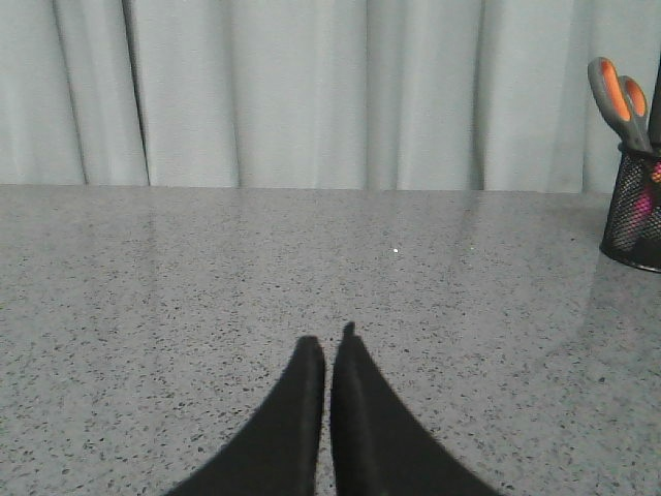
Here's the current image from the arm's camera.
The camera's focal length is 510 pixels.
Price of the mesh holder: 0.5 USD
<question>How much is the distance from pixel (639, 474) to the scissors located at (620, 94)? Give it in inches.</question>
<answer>roughly 13.1 inches</answer>
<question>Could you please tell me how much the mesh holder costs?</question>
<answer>The mesh holder costs 0.5 USD.</answer>
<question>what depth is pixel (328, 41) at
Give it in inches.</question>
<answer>roughly 21.8 inches</answer>
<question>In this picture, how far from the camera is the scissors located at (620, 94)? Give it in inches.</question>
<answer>roughly 17.3 inches</answer>
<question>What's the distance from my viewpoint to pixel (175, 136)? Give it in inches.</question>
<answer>roughly 23.2 inches</answer>
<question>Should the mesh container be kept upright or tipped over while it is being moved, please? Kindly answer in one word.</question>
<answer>Upright</answer>
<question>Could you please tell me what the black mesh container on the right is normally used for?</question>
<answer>It is normally used for holding pens, scissors and other desk supplies.</answer>
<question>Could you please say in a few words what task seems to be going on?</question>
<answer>Unclear; perhaps approaching the mesh holder</answer>
